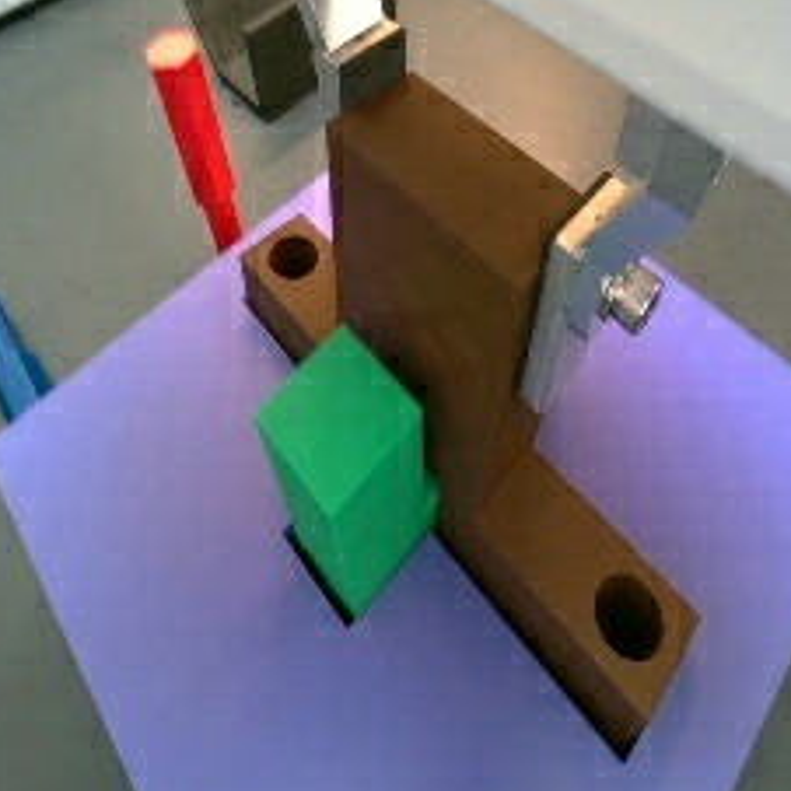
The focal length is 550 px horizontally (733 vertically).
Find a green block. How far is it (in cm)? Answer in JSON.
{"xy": [344, 442], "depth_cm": 13.0}
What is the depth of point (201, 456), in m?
0.191
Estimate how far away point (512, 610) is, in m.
0.168
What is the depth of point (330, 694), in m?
0.156
